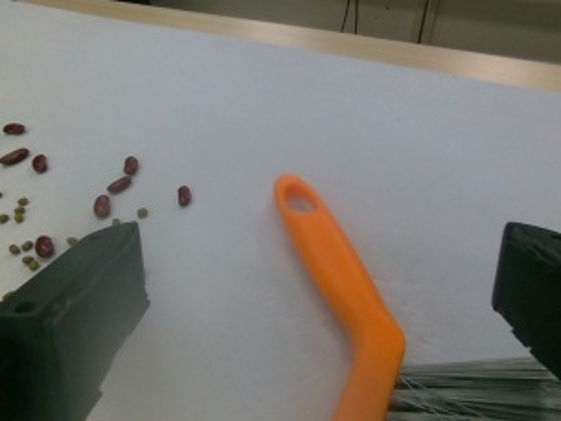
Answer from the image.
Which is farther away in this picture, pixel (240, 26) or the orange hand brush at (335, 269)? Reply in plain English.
Pixel (240, 26), it's more distant.
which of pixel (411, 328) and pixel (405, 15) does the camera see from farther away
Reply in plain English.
Pixel (405, 15) lies farther out.
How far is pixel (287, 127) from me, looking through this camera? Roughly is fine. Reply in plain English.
Its depth is about 279 millimetres.
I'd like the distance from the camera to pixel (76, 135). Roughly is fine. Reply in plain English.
That's 280 millimetres.
